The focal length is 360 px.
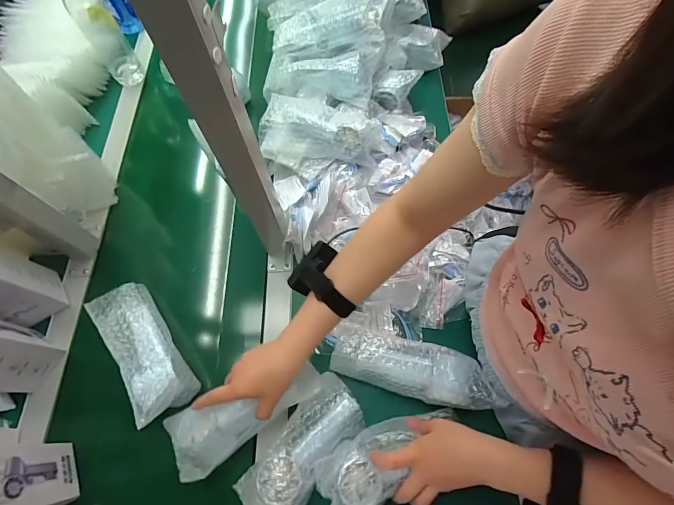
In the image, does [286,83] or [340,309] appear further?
[286,83]

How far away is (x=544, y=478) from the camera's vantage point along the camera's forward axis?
34.0cm

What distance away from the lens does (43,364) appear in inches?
20.33

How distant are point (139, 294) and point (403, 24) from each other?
708 millimetres

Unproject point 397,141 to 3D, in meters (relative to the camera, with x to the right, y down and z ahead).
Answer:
(0.108, -0.199, 0.650)

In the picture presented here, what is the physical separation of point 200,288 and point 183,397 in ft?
2.164

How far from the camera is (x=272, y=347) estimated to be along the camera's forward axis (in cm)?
41.6

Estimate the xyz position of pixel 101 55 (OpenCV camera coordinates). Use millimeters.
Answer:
(-484, -404, 734)

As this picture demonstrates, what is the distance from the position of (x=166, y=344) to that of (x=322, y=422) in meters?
0.245

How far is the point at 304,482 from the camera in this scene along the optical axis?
414mm

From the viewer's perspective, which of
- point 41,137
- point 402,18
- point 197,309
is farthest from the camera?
point 197,309

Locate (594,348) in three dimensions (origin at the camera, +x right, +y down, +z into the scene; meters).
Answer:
(0.157, 0.059, 0.220)

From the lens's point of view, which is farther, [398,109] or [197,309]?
[197,309]

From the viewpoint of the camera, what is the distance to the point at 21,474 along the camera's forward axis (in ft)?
1.308

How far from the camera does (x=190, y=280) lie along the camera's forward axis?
1.098m

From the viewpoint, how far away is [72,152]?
0.582m

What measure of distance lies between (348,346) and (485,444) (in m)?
0.183

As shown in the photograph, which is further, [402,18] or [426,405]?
[402,18]

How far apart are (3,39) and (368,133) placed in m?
0.833

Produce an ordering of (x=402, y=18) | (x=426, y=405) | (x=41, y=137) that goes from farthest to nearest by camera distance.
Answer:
(x=402, y=18) > (x=41, y=137) > (x=426, y=405)

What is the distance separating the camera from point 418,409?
18.75 inches

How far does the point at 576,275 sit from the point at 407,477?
323 millimetres

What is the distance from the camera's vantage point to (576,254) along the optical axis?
0.713 feet
